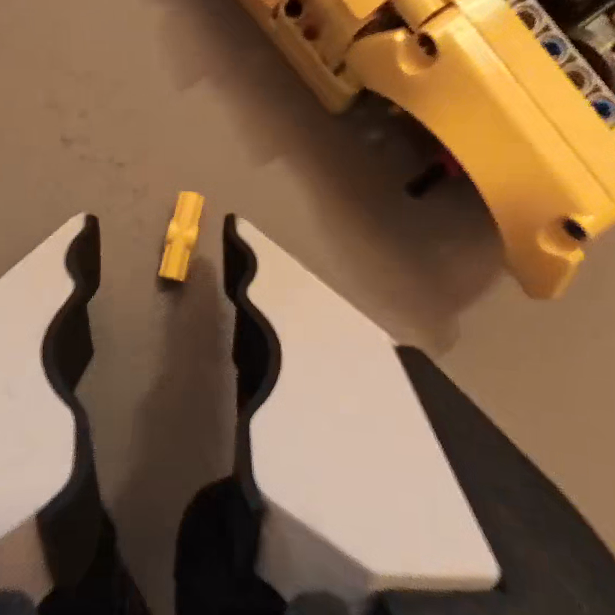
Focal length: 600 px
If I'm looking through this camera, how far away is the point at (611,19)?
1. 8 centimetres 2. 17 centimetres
2.
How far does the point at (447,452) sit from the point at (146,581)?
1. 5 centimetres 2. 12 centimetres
2.
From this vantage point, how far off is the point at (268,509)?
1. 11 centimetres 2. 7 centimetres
2.
